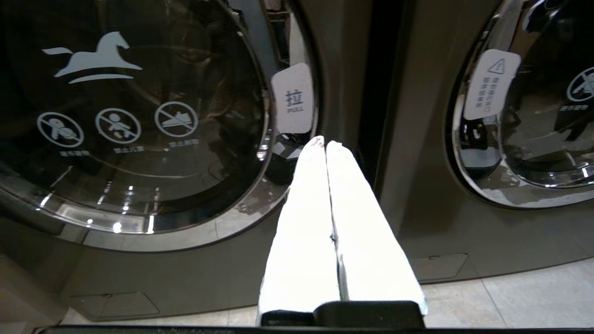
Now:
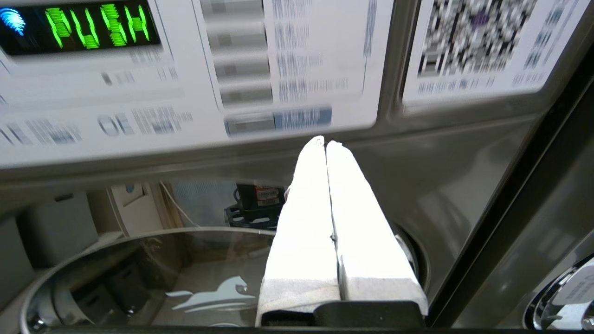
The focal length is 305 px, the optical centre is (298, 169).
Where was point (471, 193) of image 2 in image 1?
out of view
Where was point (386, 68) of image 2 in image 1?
out of view
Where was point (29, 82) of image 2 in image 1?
out of view
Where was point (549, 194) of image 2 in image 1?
out of view
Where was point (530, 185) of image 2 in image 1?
out of view
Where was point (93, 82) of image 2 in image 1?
out of view
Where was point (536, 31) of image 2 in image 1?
out of view
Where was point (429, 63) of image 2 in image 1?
out of view
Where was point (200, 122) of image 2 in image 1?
out of view
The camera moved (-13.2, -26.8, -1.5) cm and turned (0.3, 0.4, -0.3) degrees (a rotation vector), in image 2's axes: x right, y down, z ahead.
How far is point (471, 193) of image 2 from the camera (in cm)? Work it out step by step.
Match in image 1: out of view, so can't triangulate
Depth by eye ≈ 27.8 cm
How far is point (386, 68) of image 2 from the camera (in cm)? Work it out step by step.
Match in image 1: out of view, so can't triangulate
Depth by eye ≈ 17.6 cm
